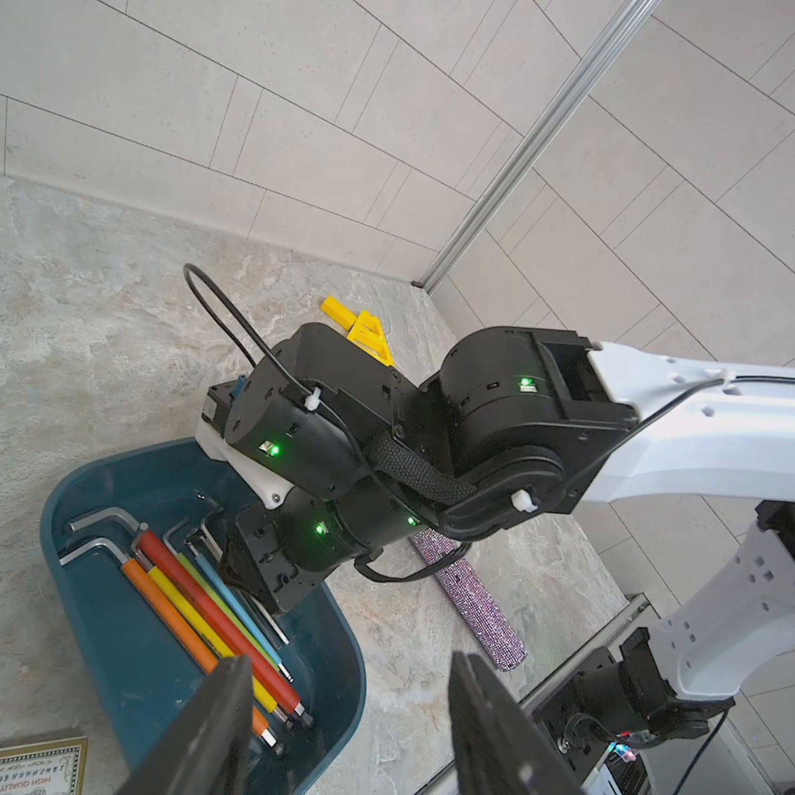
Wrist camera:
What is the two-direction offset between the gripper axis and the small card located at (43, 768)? The sideways and vertical offset from the gripper's axis to the small card located at (43, 768) is 17.1 centimeters to the left and 18.3 centimeters down.
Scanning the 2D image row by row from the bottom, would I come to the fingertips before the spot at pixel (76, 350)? Yes.
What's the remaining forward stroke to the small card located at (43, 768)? The forward distance from the fingertips along the tool axis to the small card located at (43, 768) is 7.1 centimeters.
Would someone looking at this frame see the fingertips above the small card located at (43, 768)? Yes.
